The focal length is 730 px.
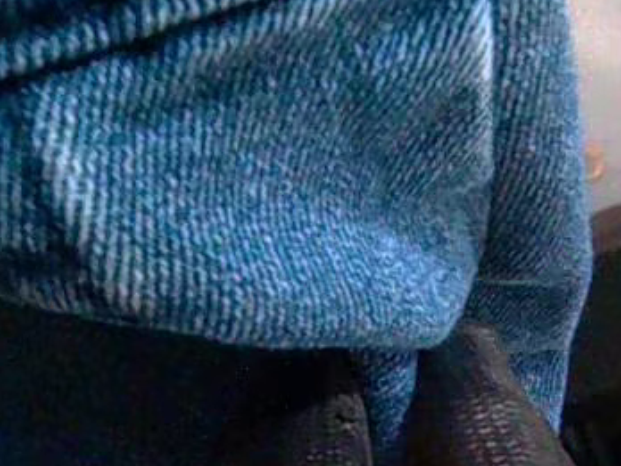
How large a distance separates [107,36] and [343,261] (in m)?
0.027

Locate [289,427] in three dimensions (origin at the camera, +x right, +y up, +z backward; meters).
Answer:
(-0.002, -0.017, -0.064)

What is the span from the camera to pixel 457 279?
7.4 centimetres

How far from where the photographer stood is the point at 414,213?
0.070 meters

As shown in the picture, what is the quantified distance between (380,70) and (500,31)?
0.44 inches

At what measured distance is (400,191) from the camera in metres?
0.068

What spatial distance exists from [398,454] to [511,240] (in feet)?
0.084

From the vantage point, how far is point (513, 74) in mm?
66

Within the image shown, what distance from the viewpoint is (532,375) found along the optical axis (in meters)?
0.100

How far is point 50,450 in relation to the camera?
10.2 cm

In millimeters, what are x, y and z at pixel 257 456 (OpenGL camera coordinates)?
(-5, -19, -63)

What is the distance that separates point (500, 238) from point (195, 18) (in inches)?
1.58

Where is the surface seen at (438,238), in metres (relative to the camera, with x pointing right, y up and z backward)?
(0.013, -0.001, -0.072)

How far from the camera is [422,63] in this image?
0.063 meters

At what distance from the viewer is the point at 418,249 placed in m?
0.071

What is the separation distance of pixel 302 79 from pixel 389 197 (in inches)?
0.57

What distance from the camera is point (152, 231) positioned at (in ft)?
0.188
